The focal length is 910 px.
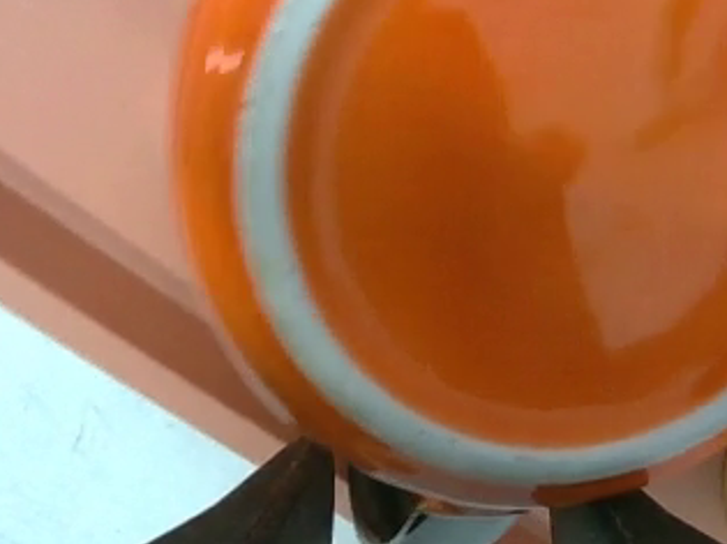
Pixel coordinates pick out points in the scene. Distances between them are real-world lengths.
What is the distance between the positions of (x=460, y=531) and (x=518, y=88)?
76 millimetres

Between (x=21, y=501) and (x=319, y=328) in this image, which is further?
(x=21, y=501)

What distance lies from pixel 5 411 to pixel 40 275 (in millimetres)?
57

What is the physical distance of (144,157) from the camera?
0.17m

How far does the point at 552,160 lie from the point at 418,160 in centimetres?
1.5

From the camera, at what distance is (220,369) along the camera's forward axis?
177 millimetres

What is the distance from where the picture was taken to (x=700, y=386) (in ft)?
0.35

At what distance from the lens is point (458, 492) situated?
0.11 m

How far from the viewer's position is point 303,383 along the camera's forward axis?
0.10 metres

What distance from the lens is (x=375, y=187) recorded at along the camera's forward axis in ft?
0.33

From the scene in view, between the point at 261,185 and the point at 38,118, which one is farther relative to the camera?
the point at 38,118

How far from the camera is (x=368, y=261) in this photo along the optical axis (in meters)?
0.10

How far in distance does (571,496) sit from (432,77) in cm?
5.2

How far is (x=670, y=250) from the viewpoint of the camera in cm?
10.4

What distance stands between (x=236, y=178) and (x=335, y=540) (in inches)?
5.72

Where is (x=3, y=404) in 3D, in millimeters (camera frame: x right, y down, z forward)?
(-78, 29, 205)

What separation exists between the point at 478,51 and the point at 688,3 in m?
0.02

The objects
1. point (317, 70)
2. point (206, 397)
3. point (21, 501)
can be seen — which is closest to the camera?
point (317, 70)

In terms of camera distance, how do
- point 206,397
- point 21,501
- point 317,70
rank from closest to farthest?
point 317,70
point 206,397
point 21,501

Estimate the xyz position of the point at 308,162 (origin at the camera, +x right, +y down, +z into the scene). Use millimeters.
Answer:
(-6, -11, 99)

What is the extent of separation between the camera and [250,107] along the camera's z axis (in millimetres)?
96

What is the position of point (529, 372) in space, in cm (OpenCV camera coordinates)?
(2.0, 1.2, 10.5)
